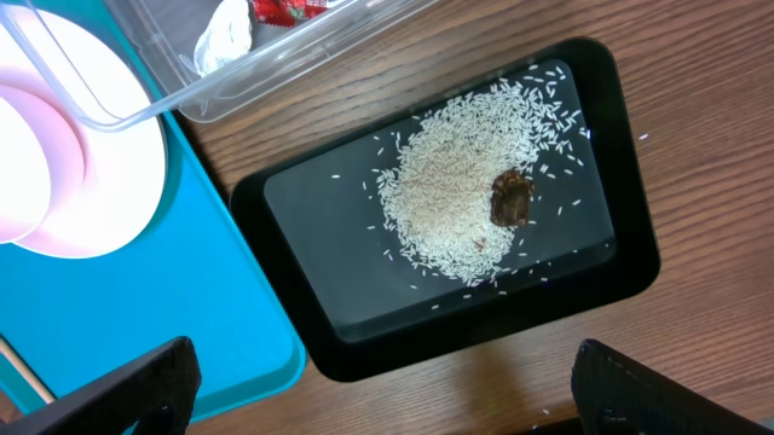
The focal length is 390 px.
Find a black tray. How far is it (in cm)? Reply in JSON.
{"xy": [371, 326], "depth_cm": 35.1}
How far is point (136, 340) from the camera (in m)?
0.369
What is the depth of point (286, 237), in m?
0.327
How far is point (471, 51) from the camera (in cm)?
27.7
